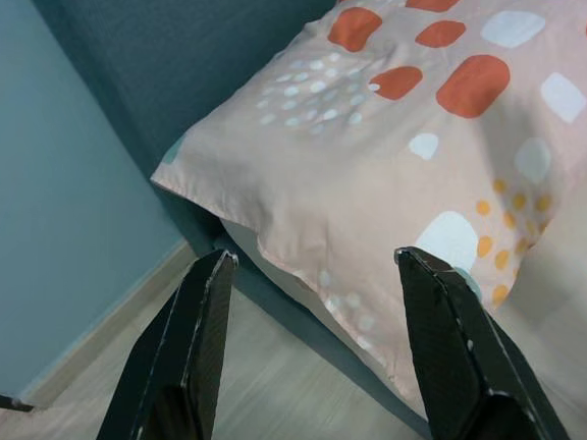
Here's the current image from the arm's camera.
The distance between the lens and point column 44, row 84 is 464 mm.
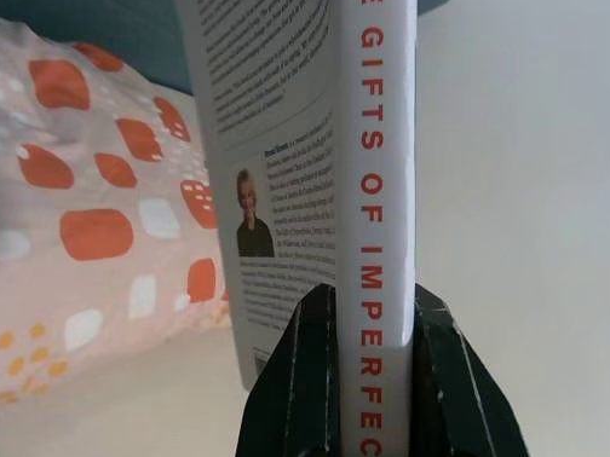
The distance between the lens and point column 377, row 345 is 73 mm.
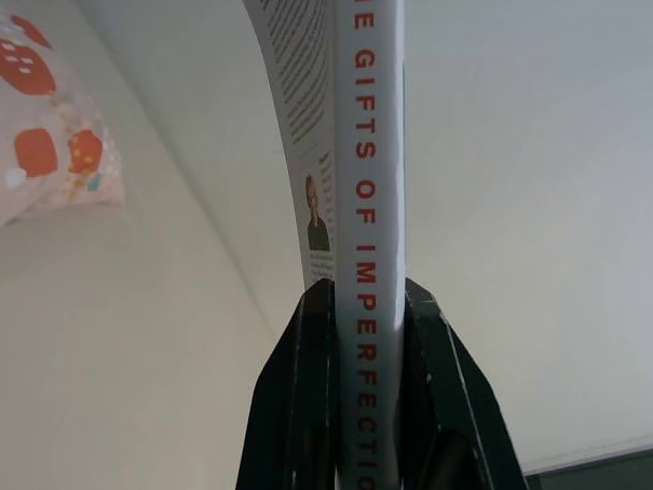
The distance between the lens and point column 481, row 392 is 66 mm.
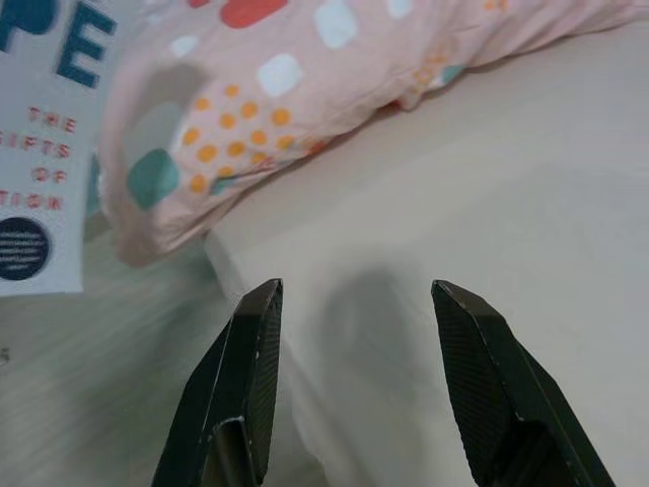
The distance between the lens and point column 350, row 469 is 240 mm.
